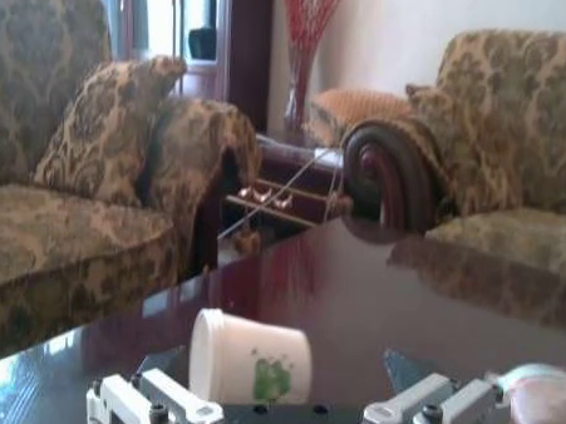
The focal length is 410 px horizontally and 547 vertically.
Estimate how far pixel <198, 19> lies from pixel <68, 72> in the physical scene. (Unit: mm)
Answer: My estimate is 1263 mm.
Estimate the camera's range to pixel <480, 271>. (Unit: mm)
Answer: Looks like 764 mm.
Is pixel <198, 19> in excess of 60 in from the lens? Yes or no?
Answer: Yes.
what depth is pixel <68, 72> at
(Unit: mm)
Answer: Maybe 1338 mm.
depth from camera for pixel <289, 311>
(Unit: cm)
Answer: Around 53.8 cm.
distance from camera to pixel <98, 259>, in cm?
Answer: Close to 84.7 cm.
